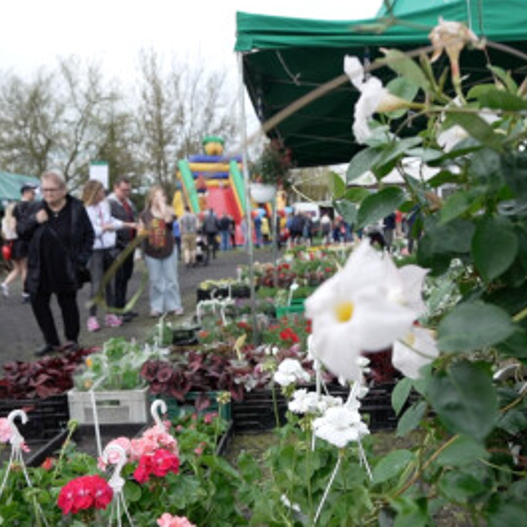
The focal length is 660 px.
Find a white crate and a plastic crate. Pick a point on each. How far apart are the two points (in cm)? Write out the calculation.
White crate: at (110, 406), depth ≈ 371.8 cm
Plastic crate: at (36, 414), depth ≈ 374.0 cm
Difference across the image ≈ 42.8 cm
Depth difference = 374.0 − 371.8 = 2.2 cm
Total distance = √(difference across the image² + depth difference²) = √(42.8² + 2.2²) = 42.9 cm
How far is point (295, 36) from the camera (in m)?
3.854
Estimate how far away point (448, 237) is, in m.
1.371
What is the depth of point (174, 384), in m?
3.592
